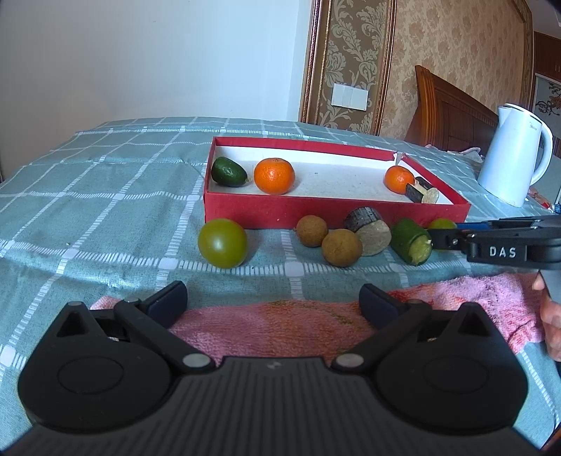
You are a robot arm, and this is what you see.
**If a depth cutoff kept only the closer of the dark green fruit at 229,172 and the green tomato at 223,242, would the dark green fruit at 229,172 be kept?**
no

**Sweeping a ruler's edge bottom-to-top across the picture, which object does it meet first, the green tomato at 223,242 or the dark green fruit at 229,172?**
the green tomato

